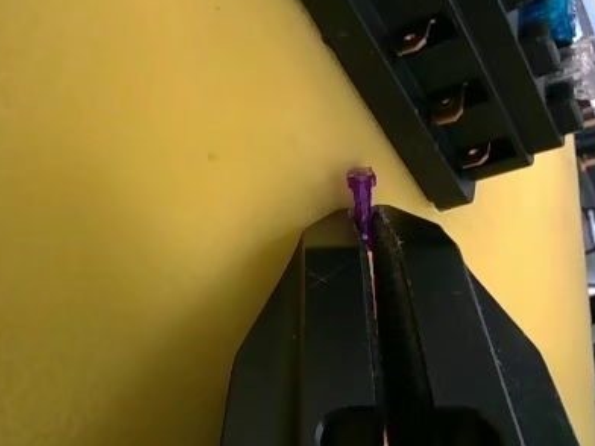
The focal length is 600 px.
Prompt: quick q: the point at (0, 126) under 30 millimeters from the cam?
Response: no

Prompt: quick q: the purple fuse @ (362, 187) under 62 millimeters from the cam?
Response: no

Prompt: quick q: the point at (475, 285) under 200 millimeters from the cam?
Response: yes

